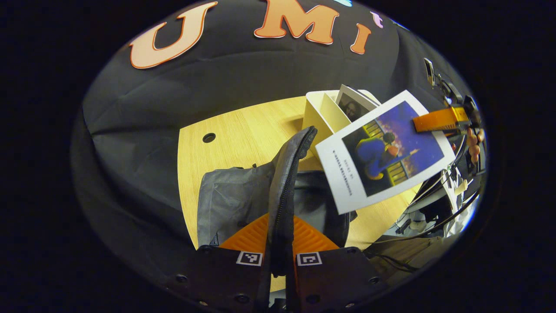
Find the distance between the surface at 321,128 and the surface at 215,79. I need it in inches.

approx 17.0 in

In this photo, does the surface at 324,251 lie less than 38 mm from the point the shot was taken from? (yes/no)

No.

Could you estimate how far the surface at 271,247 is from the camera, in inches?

The surface at 271,247 sits about 3.1 in away.

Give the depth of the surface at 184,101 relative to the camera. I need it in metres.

I'd estimate 0.423 m.

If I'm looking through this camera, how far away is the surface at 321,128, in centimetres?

Depth: 36.9 cm.

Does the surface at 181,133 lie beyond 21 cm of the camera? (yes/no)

Yes.

